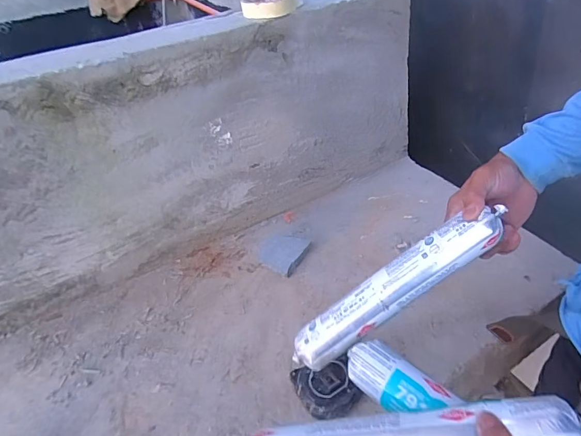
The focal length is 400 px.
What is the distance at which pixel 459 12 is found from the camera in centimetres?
93.4

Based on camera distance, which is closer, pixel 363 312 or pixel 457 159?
pixel 363 312

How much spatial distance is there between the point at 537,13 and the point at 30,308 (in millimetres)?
1106

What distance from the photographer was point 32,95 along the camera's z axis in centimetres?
56.1

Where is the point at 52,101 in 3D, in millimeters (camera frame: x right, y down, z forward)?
(-322, -161, 576)

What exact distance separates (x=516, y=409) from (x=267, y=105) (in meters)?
0.592

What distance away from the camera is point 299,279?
741 millimetres

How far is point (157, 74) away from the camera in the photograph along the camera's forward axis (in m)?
0.620

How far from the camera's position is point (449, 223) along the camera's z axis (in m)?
0.421

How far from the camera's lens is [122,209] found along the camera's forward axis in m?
0.719

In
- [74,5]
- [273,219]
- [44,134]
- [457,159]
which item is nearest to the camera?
[44,134]

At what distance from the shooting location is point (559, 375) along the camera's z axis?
19.84 inches

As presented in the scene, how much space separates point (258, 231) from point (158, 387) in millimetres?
335

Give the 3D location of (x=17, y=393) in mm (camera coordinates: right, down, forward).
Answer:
(-394, 253, 656)

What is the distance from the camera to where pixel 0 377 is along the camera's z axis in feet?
2.236

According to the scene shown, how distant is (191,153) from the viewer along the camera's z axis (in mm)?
721

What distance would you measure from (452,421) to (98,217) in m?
0.608

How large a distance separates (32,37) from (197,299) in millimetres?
1296

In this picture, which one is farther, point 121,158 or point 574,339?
point 121,158

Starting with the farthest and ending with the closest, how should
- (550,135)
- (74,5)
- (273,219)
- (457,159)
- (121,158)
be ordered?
(74,5) → (457,159) → (273,219) → (121,158) → (550,135)

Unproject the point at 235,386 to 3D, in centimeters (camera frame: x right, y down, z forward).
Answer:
(-7.6, 23.8, 60.9)

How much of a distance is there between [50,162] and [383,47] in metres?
0.616

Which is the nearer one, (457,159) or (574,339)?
(574,339)
